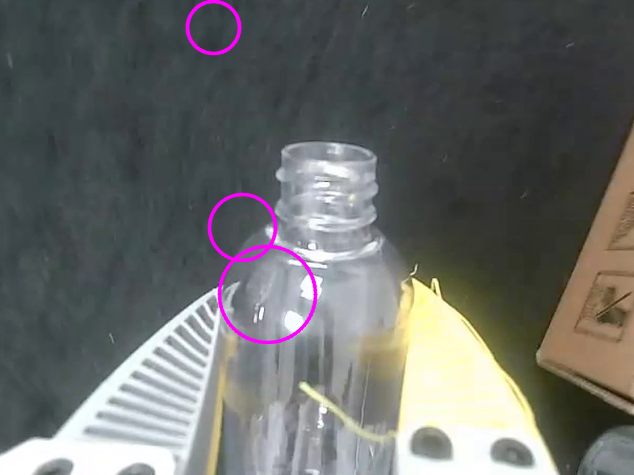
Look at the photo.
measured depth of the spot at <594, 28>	19 cm
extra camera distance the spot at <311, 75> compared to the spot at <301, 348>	8 cm
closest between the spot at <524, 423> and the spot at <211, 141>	The spot at <524, 423>
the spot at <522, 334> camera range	18 cm
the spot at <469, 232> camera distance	18 cm
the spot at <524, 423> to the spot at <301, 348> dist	4 cm
